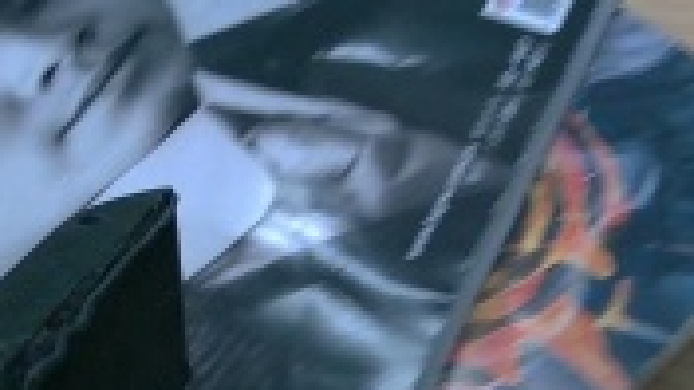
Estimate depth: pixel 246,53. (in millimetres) roughly 177 mm
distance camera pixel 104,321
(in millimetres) roughly 76 mm
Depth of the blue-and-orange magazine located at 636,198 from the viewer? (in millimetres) roughly 138 mm
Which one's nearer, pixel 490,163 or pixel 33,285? pixel 33,285
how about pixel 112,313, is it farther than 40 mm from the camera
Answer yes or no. yes
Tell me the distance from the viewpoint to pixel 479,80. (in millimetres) roughly 155 mm
